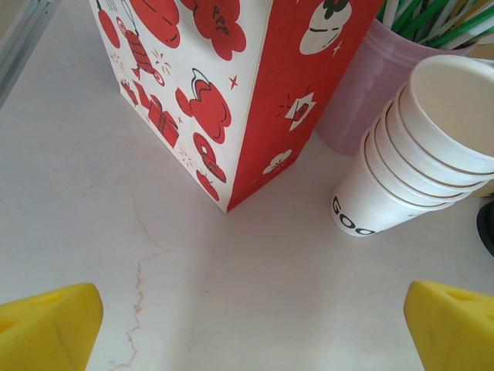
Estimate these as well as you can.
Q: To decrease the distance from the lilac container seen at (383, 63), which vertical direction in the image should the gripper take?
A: up
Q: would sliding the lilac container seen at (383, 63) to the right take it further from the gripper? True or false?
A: true
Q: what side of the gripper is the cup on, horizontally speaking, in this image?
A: right
